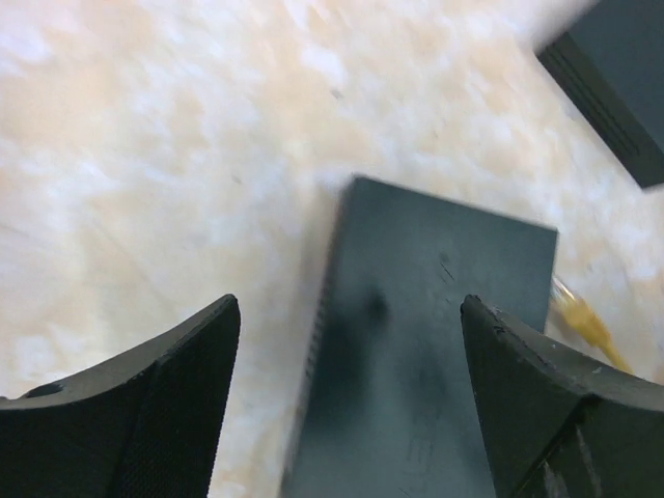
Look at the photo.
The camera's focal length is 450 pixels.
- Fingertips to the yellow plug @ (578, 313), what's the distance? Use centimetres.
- 13.8cm
